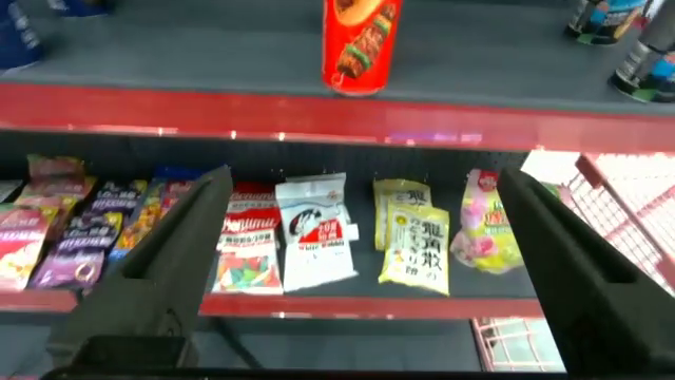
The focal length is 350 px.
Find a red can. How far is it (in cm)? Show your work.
Position in the image: (359, 42)
Opposite edges: (322, 48), (393, 48)
Span in pixels = 393 - 322 = 71 px
Real span ≈ 6.3 cm
Depth = focal length × real span / span in pixels = 350 × 6.3 / 71 = 31.1 cm
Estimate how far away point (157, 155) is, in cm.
76.2
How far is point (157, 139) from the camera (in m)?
0.736
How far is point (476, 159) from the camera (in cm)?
77.4
